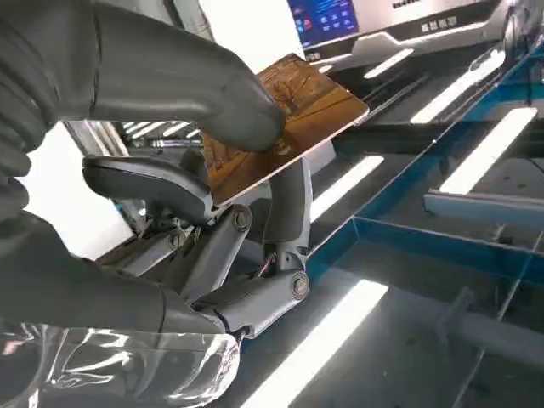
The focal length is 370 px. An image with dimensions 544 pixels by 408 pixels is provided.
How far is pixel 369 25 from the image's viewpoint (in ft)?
25.326

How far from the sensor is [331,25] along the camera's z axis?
7.995 m

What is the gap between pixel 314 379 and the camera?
5.688 feet

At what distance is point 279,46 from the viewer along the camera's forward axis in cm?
350.0

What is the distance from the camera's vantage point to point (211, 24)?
3018 millimetres

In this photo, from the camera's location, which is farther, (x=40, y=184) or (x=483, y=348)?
(x=40, y=184)

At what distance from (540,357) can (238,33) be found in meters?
3.081

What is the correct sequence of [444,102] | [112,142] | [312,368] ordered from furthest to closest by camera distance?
[444,102] > [112,142] > [312,368]

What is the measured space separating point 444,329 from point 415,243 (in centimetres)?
54.0

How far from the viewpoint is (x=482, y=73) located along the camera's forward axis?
4.056 meters

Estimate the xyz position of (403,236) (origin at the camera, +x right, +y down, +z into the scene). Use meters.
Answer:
(0.809, 0.202, 2.241)

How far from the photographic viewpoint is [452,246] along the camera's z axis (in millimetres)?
2018

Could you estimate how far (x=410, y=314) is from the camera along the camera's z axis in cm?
207.3

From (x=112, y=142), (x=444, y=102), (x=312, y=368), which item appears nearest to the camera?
(x=312, y=368)

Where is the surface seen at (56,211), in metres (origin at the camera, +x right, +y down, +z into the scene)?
(-1.703, 0.058, 2.921)

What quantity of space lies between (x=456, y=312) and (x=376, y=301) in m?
0.414

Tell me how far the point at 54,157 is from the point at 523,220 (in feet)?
10.766

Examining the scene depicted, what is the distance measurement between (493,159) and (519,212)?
794 mm

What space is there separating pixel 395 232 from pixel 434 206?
1.360 ft

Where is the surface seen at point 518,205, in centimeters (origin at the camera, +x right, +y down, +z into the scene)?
(141.5, 0.7, 205.8)

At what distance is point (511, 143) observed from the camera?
9.393 feet

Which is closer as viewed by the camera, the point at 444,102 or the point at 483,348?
the point at 483,348

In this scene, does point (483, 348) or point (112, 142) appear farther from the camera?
point (112, 142)
